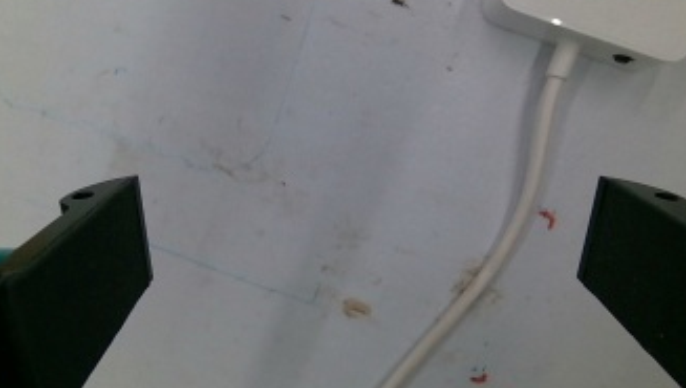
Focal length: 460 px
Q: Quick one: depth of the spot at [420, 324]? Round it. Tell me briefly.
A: It's roughly 26 centimeters from the lens.
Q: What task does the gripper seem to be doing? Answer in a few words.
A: Unclear; perhaps approaching the cable or device
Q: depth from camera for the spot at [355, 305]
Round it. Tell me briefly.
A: Maybe 26 centimeters.
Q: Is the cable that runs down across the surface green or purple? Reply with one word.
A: White
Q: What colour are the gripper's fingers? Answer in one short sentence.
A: The gripper's fingers are black.
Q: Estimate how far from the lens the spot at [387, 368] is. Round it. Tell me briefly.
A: The camera is 26 centimeters from the spot at [387, 368].
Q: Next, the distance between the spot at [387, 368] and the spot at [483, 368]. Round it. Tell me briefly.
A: Approximately 5 centimeters.
